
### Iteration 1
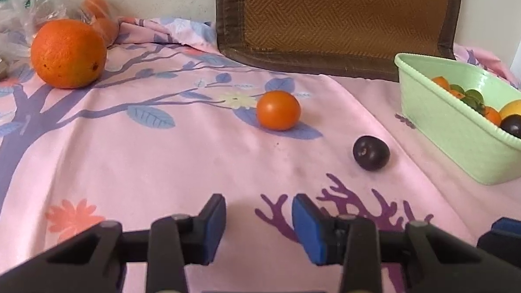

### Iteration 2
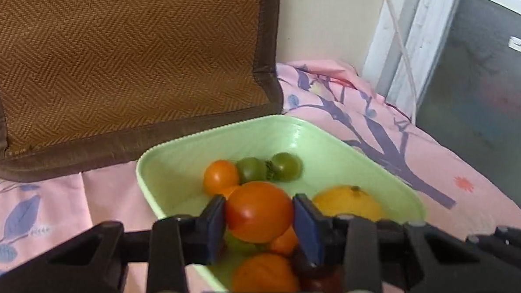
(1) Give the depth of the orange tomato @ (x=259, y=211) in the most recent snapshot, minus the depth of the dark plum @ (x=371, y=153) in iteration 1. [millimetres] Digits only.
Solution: -75
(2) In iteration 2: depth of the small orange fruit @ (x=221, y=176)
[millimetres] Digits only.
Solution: 249
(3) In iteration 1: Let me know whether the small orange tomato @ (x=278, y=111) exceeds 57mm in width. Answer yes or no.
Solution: no
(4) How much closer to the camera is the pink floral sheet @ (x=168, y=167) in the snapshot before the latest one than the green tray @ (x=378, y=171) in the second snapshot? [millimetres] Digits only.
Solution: 68
